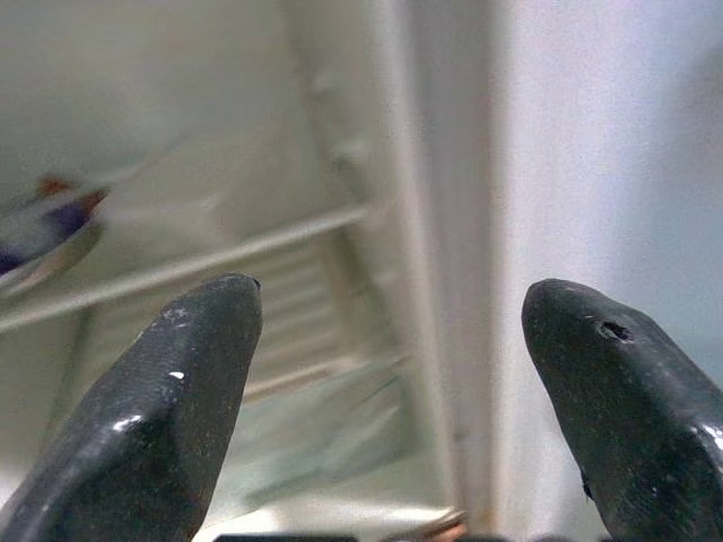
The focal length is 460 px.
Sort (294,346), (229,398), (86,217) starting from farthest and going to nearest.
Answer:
(294,346), (86,217), (229,398)

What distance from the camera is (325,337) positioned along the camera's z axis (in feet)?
1.574

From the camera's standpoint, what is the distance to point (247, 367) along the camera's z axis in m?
0.097

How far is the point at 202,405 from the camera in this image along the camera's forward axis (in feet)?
0.224

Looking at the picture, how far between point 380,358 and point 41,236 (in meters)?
0.335

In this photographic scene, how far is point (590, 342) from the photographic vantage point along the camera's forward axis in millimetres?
77

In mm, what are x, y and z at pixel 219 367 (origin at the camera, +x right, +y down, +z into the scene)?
(-24, 16, 76)

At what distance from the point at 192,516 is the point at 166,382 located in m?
0.023

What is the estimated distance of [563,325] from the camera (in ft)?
0.282

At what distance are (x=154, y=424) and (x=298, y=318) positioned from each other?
1.461ft

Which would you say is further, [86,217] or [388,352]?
[388,352]

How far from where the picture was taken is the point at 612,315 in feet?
0.245

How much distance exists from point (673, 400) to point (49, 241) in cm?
42.0

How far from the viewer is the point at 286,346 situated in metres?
0.477

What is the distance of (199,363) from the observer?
67 mm

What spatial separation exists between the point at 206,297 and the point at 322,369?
0.433 m

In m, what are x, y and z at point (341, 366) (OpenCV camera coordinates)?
(-0.027, 0.105, 0.507)

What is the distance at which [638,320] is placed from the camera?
0.242 ft

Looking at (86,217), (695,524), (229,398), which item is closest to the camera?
(695,524)

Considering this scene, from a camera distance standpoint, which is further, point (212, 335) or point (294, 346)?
point (294, 346)

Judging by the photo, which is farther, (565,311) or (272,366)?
(272,366)

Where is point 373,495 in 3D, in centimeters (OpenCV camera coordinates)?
(0.8, 28.1, 57.6)

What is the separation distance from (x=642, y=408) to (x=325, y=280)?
47.7 centimetres
